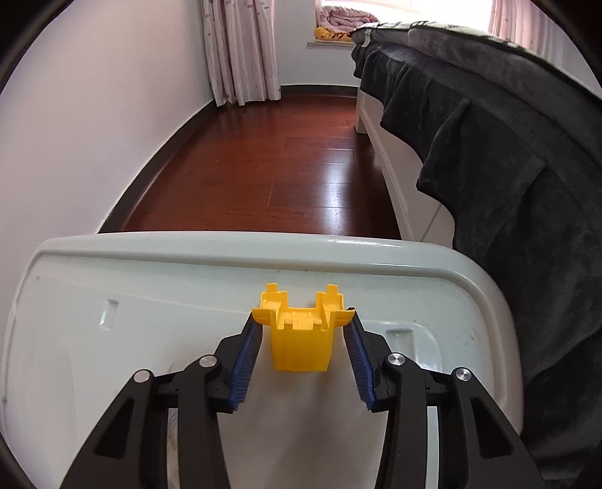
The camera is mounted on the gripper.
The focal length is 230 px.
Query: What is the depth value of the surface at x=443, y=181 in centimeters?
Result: 23.2 centimeters
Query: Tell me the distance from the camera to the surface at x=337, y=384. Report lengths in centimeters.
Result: 12.1 centimeters
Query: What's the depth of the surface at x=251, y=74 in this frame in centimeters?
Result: 119.6 centimeters
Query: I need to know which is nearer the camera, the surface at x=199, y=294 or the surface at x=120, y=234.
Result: the surface at x=199, y=294
